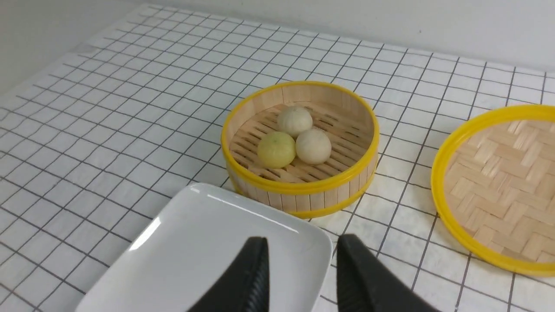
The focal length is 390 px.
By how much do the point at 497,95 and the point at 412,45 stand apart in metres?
0.202

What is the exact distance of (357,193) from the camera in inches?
20.92

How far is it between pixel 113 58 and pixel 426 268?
0.785 meters

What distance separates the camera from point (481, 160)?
0.510 meters

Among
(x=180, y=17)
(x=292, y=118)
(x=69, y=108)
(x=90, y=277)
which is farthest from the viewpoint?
(x=180, y=17)

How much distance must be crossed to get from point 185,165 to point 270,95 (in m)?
0.175

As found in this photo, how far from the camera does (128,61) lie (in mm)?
872

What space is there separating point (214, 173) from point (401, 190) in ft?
0.901

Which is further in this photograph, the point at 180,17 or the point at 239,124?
the point at 180,17

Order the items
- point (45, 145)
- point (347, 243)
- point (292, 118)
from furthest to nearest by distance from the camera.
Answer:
point (45, 145) → point (292, 118) → point (347, 243)

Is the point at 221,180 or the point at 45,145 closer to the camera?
the point at 221,180

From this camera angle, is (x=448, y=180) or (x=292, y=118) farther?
(x=292, y=118)

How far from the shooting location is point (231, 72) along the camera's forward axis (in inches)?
31.45

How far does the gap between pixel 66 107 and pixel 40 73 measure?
0.183 m

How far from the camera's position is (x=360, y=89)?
2.336 ft

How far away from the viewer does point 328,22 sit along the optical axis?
844 mm

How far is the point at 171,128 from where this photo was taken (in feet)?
2.266

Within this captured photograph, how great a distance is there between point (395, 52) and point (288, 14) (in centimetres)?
26.0

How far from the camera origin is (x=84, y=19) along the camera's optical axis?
96.4 cm

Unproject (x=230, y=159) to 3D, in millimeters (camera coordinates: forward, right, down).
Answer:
(524, -74, -5)

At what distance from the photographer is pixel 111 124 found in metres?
0.717

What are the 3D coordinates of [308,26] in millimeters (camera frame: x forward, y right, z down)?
(880, 50, -306)

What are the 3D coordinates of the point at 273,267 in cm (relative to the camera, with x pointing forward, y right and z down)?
(47.2, -1.4, 12.6)
